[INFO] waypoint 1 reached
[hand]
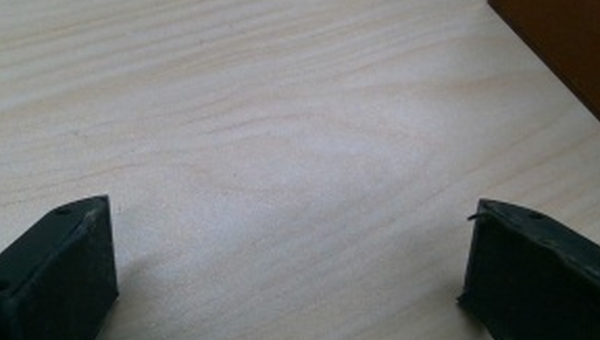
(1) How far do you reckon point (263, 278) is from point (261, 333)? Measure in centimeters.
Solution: 1.2 cm.
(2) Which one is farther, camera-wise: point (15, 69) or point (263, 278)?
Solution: Point (15, 69).
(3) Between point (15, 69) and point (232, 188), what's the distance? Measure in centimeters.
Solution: 7.6 cm.
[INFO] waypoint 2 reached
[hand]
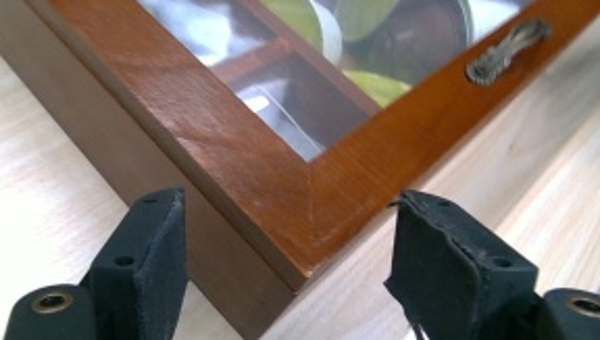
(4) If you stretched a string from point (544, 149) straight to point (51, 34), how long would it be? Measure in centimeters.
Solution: 23.7 cm.
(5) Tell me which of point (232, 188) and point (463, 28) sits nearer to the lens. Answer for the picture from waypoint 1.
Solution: Point (232, 188).
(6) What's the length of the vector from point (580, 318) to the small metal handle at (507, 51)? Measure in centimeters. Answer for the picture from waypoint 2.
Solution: 12.5 cm.
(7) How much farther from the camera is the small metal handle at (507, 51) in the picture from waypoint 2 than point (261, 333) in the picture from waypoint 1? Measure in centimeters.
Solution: 7.6 cm.
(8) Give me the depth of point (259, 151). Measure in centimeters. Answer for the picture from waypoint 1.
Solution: 11.8 cm.
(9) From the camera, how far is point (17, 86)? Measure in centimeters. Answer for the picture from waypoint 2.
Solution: 17.4 cm.
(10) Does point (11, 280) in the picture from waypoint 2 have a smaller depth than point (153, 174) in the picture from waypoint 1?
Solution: No.
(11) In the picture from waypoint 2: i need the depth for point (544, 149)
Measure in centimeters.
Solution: 25.2 cm.
